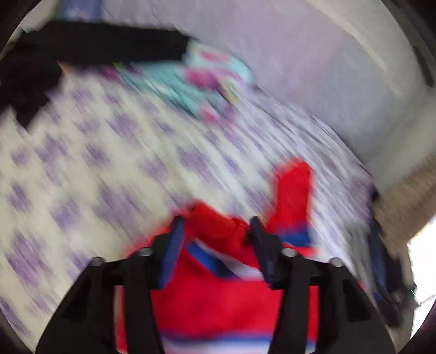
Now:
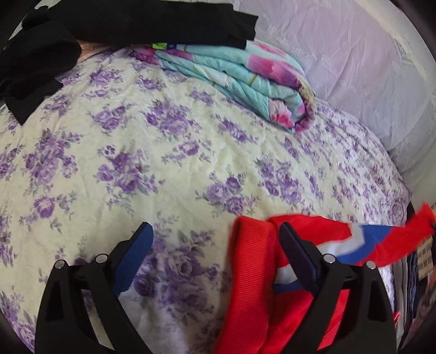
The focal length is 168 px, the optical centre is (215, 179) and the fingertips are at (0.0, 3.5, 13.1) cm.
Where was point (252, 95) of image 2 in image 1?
[185, 100]
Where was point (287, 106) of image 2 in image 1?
[213, 105]
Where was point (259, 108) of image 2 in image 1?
[190, 110]
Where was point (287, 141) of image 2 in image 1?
[211, 134]
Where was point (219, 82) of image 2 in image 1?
[161, 92]
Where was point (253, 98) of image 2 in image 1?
[185, 102]
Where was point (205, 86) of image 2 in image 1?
[151, 96]
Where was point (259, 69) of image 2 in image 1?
[189, 79]
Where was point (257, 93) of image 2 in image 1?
[188, 98]
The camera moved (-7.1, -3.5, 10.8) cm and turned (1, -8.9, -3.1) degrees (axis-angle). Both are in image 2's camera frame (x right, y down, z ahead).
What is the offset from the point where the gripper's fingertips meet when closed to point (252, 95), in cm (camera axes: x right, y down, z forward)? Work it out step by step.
Same point in image 1: (185, 100)
Lens distortion: too large to triangulate
Depth: about 26.7 cm
Right of the camera: about 6.6 cm
Down from the camera: about -15.0 cm
From the fingertips = (right, down, depth) - fingertips = (6.6, -15.0, 26.7) - (0.0, 3.5, 13.1) = (6.6, -18.5, 13.6) cm
If I closed now, would that point be between the fingertips? no
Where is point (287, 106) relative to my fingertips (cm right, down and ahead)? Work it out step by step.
Same point in image 1: (213, 105)
Lens distortion: too large to triangulate
Depth: about 26.5 cm
Right of the camera: about 13.2 cm
Down from the camera: about -13.4 cm
From the fingertips = (right, down, depth) - fingertips = (13.2, -13.4, 26.5) - (0.0, 3.5, 13.1) = (13.2, -16.9, 13.4) cm
If I closed now, would that point be between the fingertips? no
